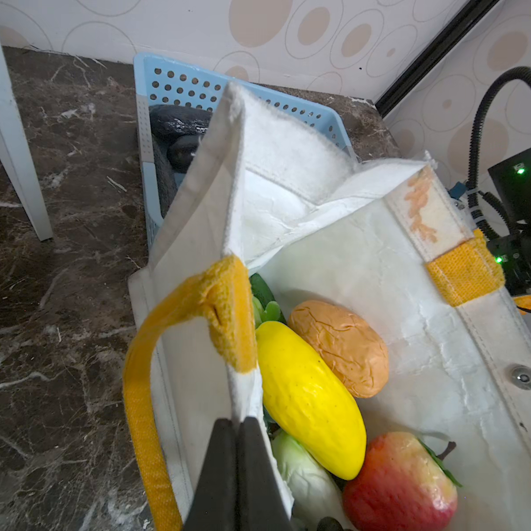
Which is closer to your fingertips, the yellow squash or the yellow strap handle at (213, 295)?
I'd say the yellow strap handle.
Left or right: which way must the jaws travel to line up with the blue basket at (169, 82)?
My answer: left.
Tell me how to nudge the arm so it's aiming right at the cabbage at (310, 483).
56 millimeters to the right and 137 millimeters down, roughly.
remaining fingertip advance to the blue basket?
That'd be 362 millimeters.
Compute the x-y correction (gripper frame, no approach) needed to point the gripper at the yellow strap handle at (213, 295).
The alignment correction needed for the yellow strap handle at (213, 295) in gripper coordinates is 6 millimeters to the left and 39 millimeters up.
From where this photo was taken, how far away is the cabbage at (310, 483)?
Close to 211 millimeters.
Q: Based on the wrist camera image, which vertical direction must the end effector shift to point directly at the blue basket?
Up from the camera's view.
